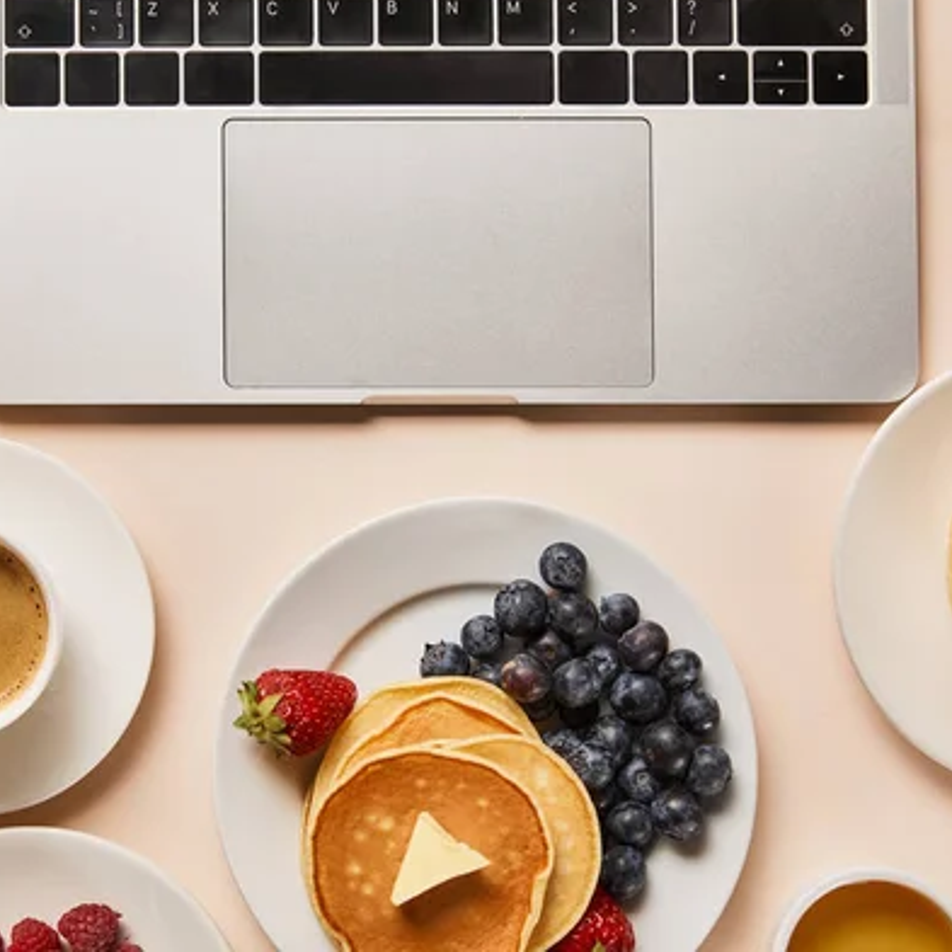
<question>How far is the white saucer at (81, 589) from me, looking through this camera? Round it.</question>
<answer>I'd estimate 0.64 m.</answer>
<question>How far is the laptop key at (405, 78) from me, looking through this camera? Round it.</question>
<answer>I'd estimate 0.63 m.</answer>
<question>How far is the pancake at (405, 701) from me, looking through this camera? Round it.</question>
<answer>I'd estimate 0.63 m.</answer>
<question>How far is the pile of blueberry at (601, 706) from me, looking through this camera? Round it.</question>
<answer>I'd estimate 0.64 m.</answer>
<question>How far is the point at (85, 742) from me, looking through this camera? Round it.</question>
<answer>I'd estimate 0.64 m.</answer>
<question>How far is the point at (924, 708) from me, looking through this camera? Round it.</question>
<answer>I'd estimate 0.64 m.</answer>
